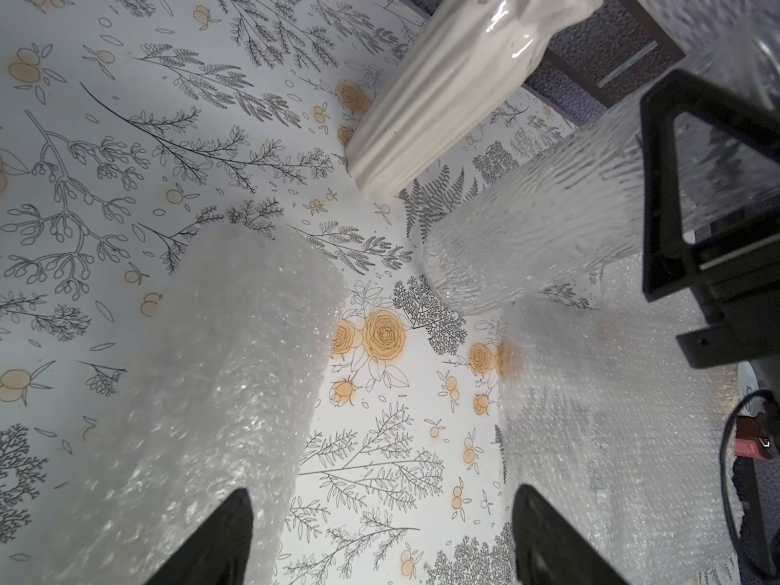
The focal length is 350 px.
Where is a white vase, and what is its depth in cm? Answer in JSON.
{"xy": [477, 49], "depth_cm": 16.9}
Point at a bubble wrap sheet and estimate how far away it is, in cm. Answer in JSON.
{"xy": [614, 415], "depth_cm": 40.8}
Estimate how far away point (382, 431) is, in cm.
26.8
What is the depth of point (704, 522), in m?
0.435
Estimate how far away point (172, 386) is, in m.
0.148
